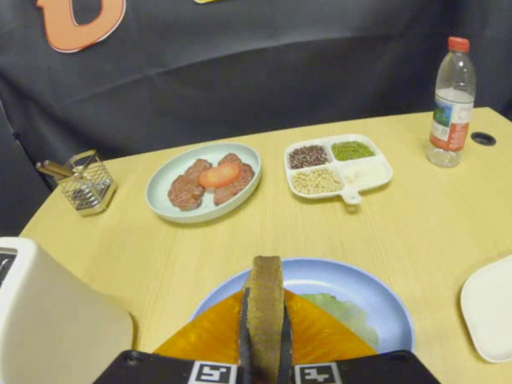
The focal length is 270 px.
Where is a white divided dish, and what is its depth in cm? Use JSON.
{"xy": [373, 174], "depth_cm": 39.5}
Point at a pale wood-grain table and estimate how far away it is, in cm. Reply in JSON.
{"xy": [444, 225], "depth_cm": 29.7}
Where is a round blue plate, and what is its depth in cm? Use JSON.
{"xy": [355, 284], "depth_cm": 23.8}
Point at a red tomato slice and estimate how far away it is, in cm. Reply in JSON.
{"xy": [219, 175], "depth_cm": 44.7}
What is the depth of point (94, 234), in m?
0.387
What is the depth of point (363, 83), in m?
0.660
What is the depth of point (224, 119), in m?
0.702
